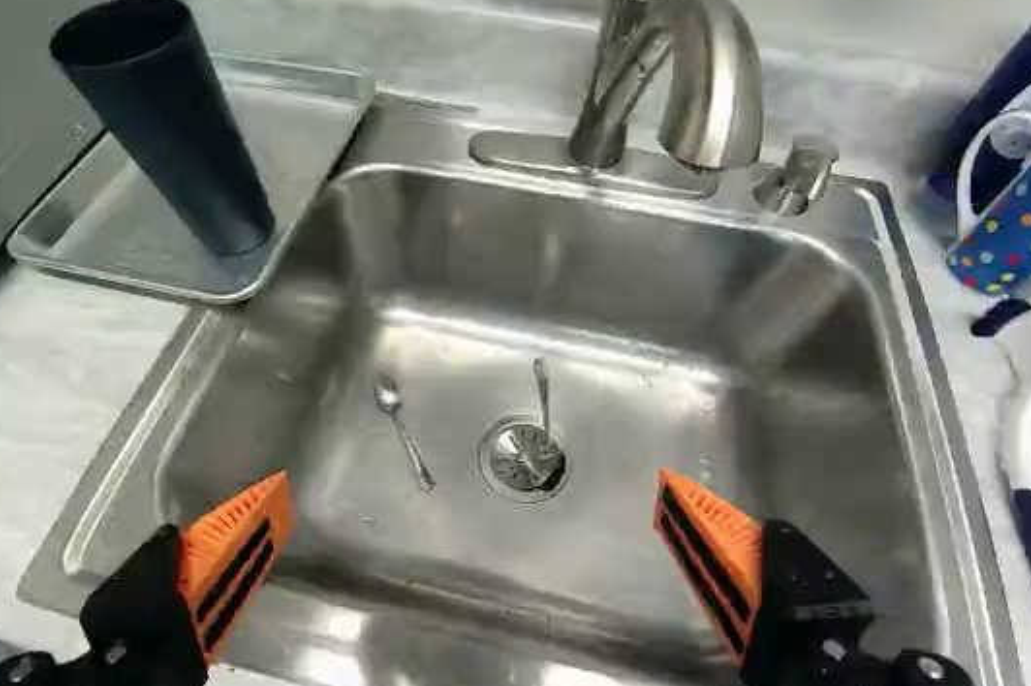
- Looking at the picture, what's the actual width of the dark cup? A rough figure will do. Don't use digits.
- seventy-six millimetres
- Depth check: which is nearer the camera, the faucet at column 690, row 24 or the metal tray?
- the faucet
